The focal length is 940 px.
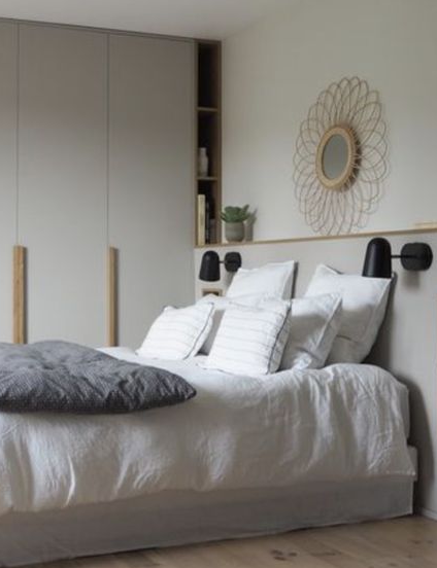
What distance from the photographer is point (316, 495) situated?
148 inches

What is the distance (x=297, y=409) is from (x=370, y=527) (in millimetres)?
553

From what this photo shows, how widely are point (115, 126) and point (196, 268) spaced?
1.04 metres

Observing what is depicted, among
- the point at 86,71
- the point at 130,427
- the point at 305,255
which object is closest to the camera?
the point at 130,427

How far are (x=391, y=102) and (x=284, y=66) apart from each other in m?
1.07

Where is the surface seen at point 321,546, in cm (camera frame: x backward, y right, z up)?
(-348, 37, -95)

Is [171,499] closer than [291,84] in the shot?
Yes

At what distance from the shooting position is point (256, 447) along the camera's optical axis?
353 centimetres

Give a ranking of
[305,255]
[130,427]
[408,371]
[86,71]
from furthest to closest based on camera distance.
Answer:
[86,71] > [305,255] > [408,371] > [130,427]

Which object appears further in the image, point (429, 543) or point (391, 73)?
point (391, 73)

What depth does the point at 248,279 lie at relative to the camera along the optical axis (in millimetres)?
5035

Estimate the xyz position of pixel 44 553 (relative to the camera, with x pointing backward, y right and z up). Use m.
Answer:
(-3.27, -0.60, -0.93)

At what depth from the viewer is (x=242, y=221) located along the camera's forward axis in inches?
226

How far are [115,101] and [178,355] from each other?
215cm

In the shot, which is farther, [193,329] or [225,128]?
[225,128]

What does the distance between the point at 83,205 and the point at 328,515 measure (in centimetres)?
275

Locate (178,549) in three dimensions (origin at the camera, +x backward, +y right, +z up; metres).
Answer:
(-3.45, -0.14, -0.96)

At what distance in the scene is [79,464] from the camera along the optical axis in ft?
10.4

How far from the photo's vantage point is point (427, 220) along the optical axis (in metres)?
4.31

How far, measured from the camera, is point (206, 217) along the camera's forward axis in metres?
6.17

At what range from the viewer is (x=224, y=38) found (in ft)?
20.1

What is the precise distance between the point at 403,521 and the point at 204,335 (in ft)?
3.93

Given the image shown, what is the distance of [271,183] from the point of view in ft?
18.3
